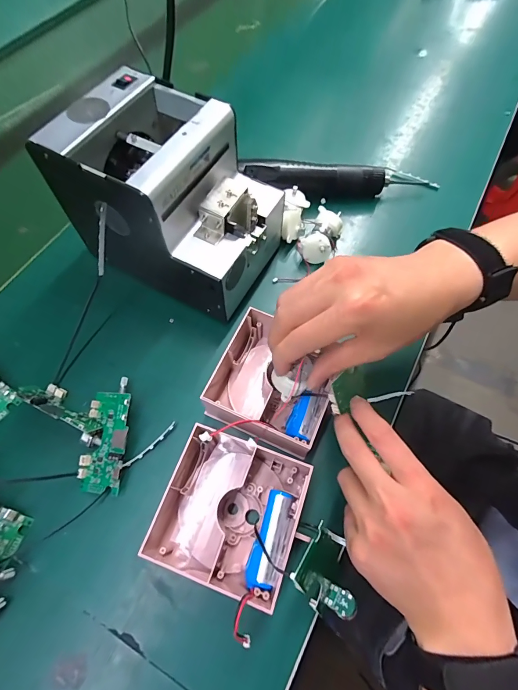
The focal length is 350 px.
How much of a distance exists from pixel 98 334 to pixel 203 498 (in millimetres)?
198

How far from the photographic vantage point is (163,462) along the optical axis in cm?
32.0

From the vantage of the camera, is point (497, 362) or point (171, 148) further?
point (497, 362)

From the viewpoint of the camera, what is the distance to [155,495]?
0.311 meters

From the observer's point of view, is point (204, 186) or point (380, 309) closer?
point (380, 309)

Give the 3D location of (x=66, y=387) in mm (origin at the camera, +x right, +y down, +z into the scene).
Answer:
(-188, 42, 341)

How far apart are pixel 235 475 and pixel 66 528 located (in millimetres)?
146

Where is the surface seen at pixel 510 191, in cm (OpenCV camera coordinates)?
(86.1, -52.6, 120.5)

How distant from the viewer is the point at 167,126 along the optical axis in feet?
1.125

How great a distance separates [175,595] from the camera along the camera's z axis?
27.6cm

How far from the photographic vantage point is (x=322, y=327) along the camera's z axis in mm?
235

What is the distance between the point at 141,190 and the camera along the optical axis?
0.259m

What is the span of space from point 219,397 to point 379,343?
157 millimetres

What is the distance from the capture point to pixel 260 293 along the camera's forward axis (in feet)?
1.291

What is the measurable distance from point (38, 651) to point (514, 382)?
4.227 feet

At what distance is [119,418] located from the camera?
308mm

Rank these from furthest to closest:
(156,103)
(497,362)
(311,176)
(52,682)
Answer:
(497,362) > (311,176) > (156,103) > (52,682)

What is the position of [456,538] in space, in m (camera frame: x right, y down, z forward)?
(0.123, 0.120, 0.217)

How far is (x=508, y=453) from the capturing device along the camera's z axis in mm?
422

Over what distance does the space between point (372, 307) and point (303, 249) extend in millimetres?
190

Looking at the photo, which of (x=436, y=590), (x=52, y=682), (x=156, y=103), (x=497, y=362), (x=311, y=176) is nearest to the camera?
(x=436, y=590)

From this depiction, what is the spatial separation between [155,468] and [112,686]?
0.149 meters
